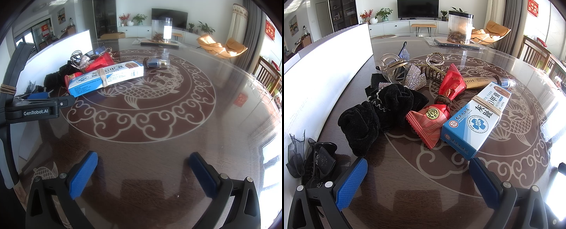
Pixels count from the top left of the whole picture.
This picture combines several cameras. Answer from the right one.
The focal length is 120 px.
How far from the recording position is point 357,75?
218 millimetres

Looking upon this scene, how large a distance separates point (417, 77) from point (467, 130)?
0.103 m

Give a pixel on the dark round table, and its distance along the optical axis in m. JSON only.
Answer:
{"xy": [420, 204], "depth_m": 0.086}

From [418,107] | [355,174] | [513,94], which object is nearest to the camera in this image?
[355,174]

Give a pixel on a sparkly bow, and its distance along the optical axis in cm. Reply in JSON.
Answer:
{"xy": [414, 79], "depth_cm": 16.3}

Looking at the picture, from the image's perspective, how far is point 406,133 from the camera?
0.440 ft

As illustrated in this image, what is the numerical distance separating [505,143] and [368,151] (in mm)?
168

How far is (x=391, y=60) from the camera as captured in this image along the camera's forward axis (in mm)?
153

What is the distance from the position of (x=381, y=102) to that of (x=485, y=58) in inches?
13.89

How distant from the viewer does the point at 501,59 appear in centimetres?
34.4

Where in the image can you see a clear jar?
[460,27]

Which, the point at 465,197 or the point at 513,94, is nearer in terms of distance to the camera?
the point at 465,197

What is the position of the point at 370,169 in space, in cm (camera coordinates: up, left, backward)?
(-5.5, 5.5, -10.4)

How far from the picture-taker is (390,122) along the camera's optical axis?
0.409 ft

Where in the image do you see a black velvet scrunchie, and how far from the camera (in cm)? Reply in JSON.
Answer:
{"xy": [373, 115], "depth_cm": 11.0}

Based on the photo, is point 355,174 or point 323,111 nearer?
point 355,174

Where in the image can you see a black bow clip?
(315, 161)

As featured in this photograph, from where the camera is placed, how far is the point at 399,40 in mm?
388

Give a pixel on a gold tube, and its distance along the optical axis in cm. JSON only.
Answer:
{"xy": [479, 81], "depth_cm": 19.3}

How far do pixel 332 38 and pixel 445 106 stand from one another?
199mm

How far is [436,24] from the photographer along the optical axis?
6.643 ft

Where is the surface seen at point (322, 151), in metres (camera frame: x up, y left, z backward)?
(-0.032, 0.094, -0.077)

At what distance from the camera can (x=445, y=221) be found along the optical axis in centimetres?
7.5
